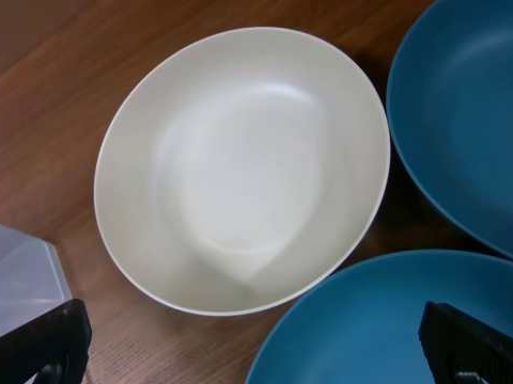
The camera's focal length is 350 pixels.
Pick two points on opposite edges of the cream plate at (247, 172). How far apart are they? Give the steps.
Real span ≈ 20.2 cm
Opposite edges: (131, 281), (352, 61)
Span in the image = √((352 - 131)² + (281 - 61)²) = 312 px
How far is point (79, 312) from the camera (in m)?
0.090
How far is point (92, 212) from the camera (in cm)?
30.1
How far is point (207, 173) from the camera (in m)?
0.280
